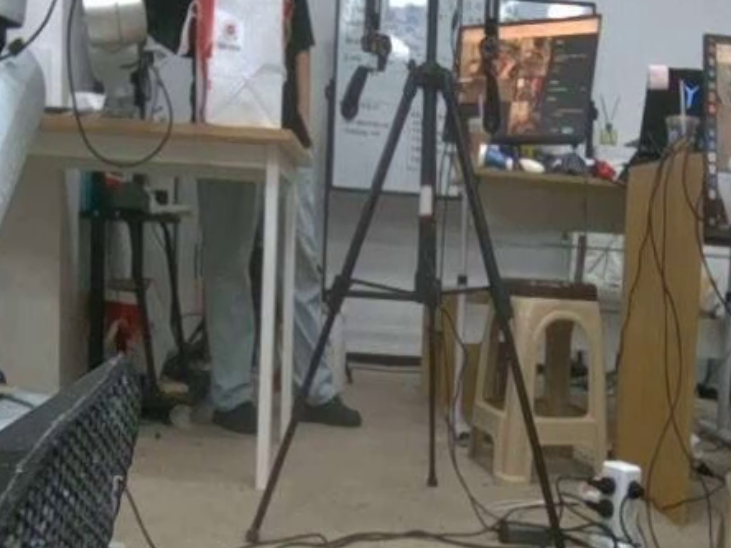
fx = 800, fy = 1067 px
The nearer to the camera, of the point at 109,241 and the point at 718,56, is the point at 718,56.
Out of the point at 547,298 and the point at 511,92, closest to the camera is the point at 547,298.
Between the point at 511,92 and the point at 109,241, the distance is 1.36 metres.
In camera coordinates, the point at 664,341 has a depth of 1.93 metres.
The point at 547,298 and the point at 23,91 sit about 1.24 metres from each other.
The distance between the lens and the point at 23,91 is 1.36 metres.
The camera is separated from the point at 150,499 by 1.76 metres.
